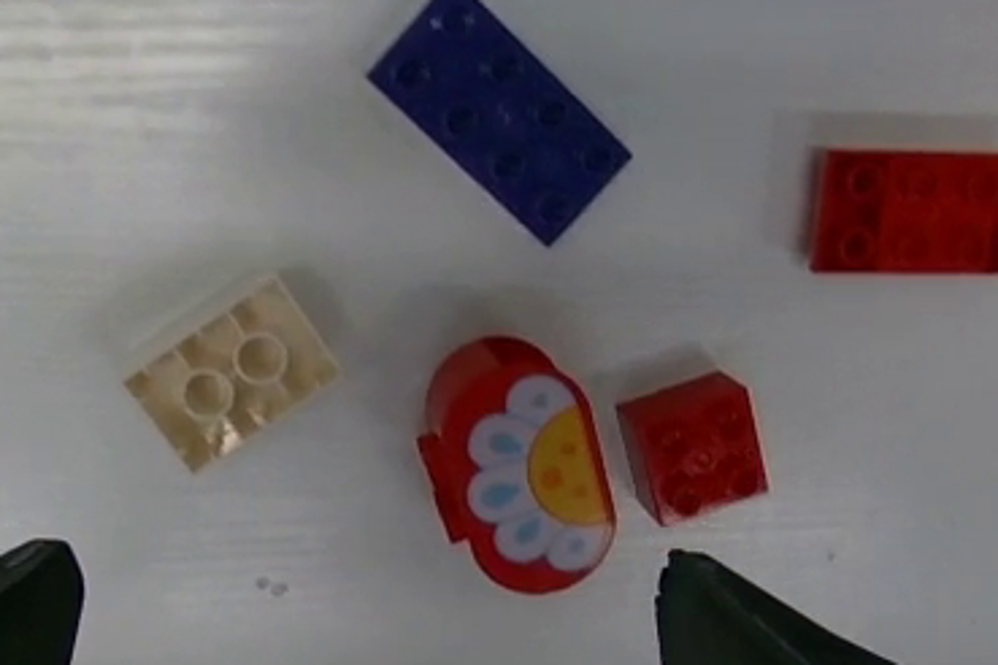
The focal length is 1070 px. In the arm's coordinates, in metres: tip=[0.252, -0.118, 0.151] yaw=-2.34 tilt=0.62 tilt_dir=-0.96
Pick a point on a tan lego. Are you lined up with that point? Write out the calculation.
Tan lego: at (255, 360)
Going straight down, the gripper lands at: (311, 388)
Gap right in the picture: about -0.014 m
Gap up in the picture: about 0.007 m
Picture right, in the arm's axes = (cos(yaw), sin(yaw)) = (cos(-2.34), sin(-2.34)) = (-0.696, -0.718)
Picture up, in the arm's axes = (-sin(yaw), cos(yaw)) = (0.718, -0.696)
Move = gap right * picture right + gap up * picture up = -0.014 * (-0.696, -0.718) + 0.007 * (0.718, -0.696) = (0.015, 0.005) m
Goal = tip + move = (0.252, -0.118) + (0.015, 0.005) = (0.267, -0.113) m
Length of the move = sqrt(0.015^2 + 0.005^2) = 0.016 m
Lined up (within 0.02 m)? 0.016 < 0.02, so yes
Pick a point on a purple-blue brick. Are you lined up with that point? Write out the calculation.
Purple-blue brick: at (455, 74)
Going straight down, the gripper lands at: (311, 388)
Gap right in the picture: about 0.036 m
Gap up in the picture: about 0.075 m
Picture right, in the arm's axes = (cos(yaw), sin(yaw)) = (cos(-2.34), sin(-2.34)) = (-0.696, -0.718)
Picture up, in the arm's axes = (-sin(yaw), cos(yaw)) = (0.718, -0.696)
Move = gap right * picture right + gap up * picture up = 0.036 * (-0.696, -0.718) + 0.075 * (0.718, -0.696) = (0.029, -0.078) m
Goal = tip + move = (0.252, -0.118) + (0.029, -0.078) = (0.281, -0.196) m
Length of the move = sqrt(0.029^2 + (-0.078)^2) = 0.083 m
Lined up (within 0.02 m)? 0.083 >= 0.02, so no
